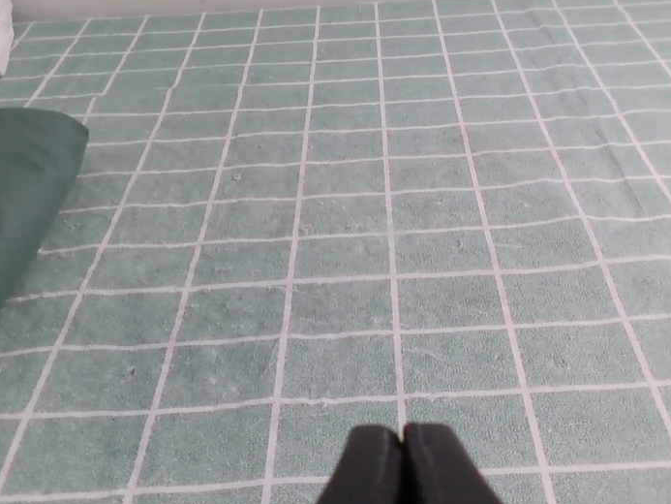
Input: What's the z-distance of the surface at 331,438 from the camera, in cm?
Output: 32.1 cm
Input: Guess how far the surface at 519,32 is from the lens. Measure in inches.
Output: 25.7 in
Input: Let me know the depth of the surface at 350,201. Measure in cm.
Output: 46.5 cm
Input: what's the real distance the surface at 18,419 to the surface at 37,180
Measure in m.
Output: 0.142 m
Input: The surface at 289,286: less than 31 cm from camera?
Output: no
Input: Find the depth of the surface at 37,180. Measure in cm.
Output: 44.1 cm
